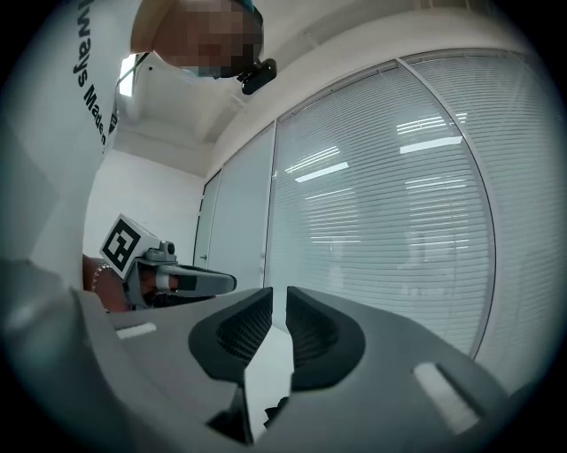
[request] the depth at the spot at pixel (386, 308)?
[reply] around 47.7 centimetres
